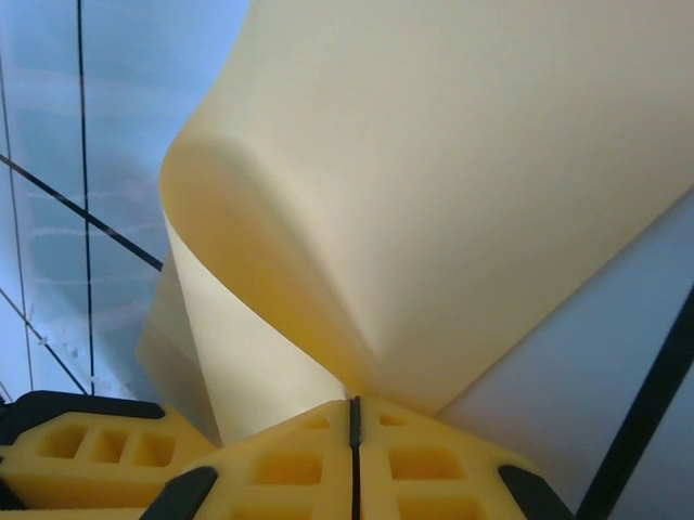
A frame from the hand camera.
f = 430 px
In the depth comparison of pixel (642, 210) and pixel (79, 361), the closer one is pixel (642, 210).
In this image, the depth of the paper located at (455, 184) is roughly 7.7 centimeters.
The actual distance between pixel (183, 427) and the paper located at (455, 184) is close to 10.4 centimeters.
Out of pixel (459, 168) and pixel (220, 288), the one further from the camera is pixel (220, 288).
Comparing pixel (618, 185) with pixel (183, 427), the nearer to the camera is pixel (618, 185).
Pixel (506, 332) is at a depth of 7.6 centimeters.
